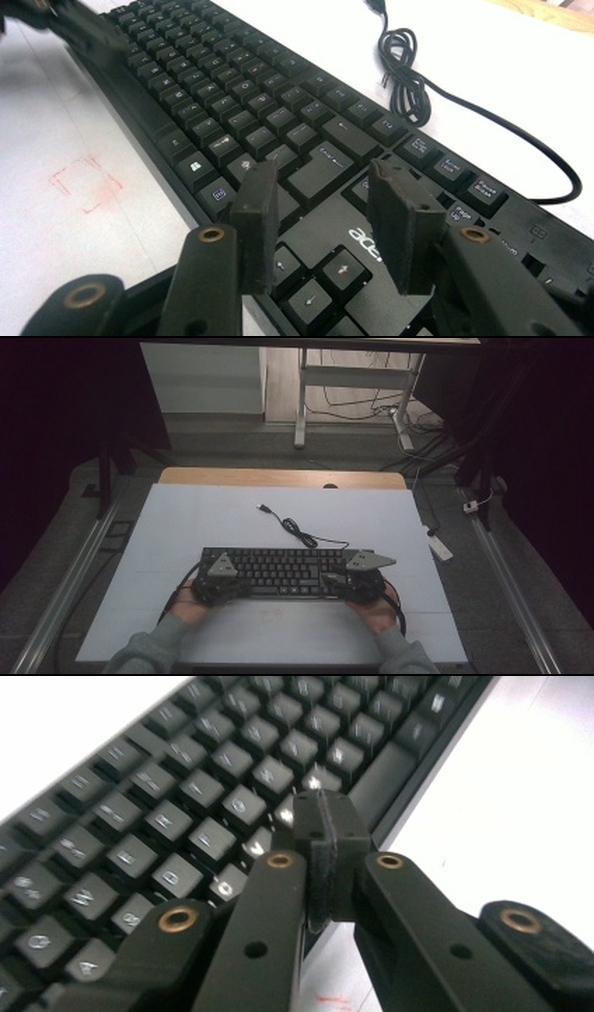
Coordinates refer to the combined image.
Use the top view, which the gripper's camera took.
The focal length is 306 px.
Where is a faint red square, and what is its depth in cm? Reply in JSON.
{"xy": [84, 183], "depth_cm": 18.3}
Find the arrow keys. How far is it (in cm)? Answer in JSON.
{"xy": [325, 276], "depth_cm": 12.7}
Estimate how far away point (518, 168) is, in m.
0.185
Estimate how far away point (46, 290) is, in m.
0.145
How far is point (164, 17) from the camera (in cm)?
26.9
